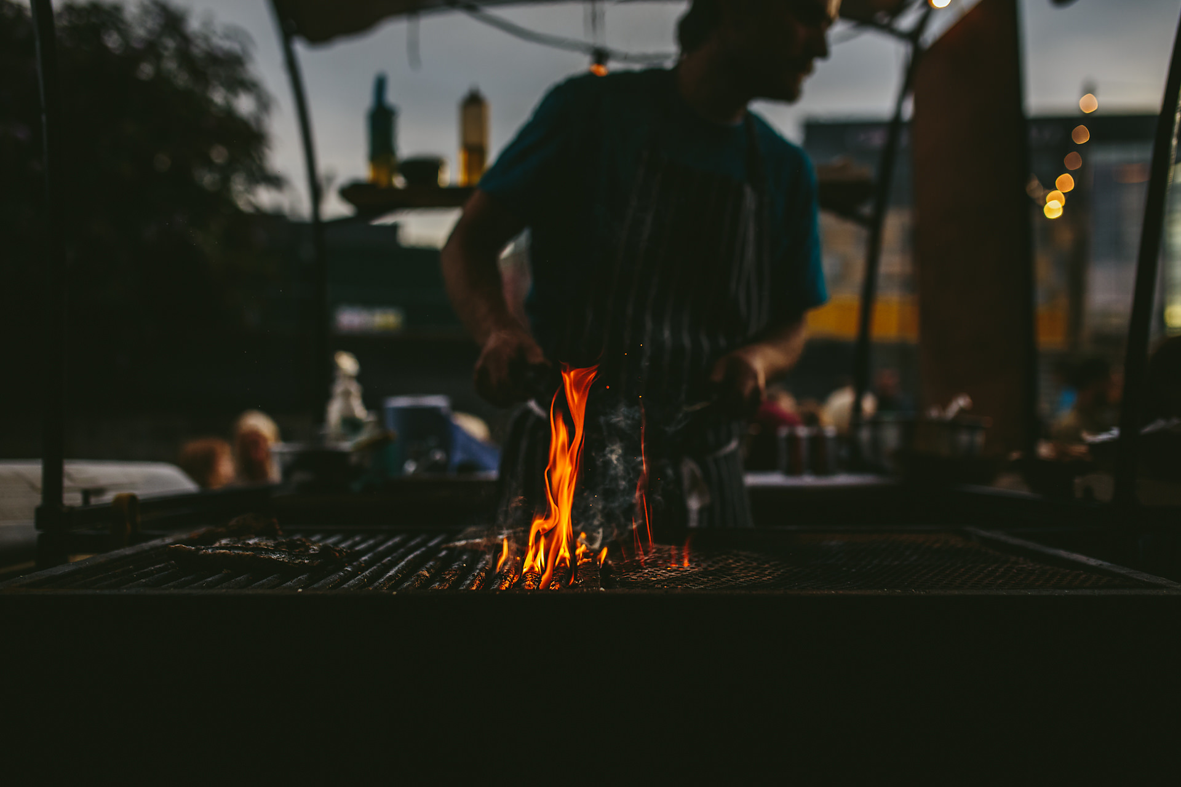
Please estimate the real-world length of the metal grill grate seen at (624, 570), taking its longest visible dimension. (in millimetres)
~1278 millimetres
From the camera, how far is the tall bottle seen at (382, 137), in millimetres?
~1690 millimetres
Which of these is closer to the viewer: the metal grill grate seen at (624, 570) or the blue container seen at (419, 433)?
the metal grill grate
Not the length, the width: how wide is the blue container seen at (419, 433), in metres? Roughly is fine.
~0.14 metres
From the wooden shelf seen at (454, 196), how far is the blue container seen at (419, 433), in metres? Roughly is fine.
~0.58 metres
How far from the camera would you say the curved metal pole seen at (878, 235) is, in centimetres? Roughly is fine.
~174 centimetres
